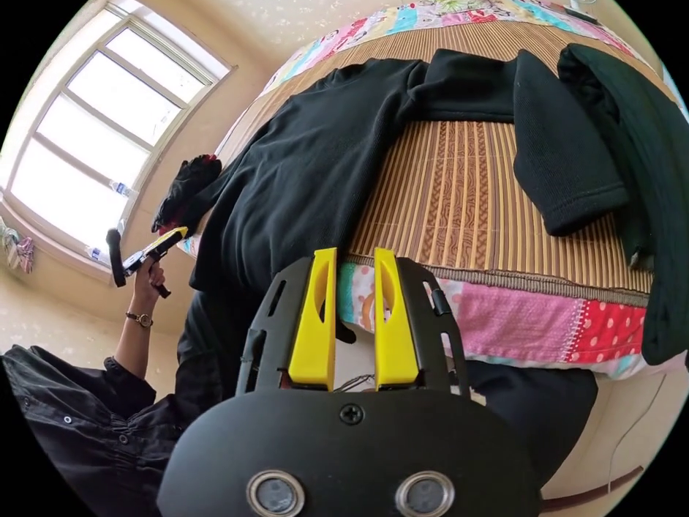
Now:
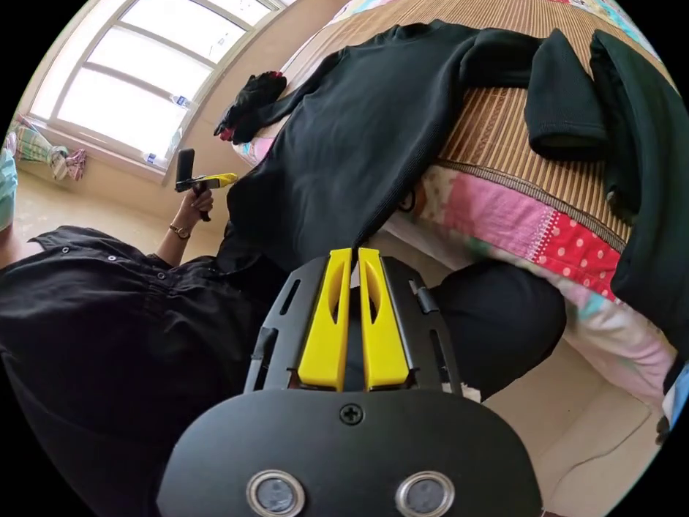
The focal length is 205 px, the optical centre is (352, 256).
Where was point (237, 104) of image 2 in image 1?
[170, 197]
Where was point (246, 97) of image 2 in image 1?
[180, 187]
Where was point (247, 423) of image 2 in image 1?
on the gripper
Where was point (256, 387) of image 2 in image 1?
on the gripper
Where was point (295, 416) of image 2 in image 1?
on the gripper
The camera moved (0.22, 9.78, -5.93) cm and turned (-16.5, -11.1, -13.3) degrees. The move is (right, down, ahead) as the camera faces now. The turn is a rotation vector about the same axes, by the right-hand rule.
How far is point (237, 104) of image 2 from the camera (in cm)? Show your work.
Match in image 1: (170, 197)
Lens distortion: too large to triangulate
Depth by eye ≈ 58.6 cm
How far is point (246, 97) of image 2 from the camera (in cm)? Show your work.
Match in image 1: (180, 187)
Lens distortion: too large to triangulate
Depth by eye ≈ 58.5 cm
